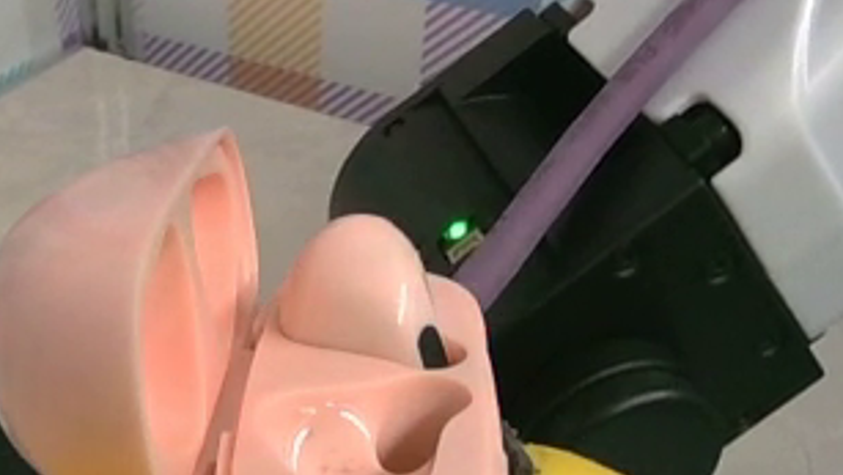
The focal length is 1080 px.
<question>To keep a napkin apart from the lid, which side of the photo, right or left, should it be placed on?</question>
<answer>Right.</answer>
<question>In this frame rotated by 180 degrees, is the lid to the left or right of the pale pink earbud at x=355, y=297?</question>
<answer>Right.</answer>
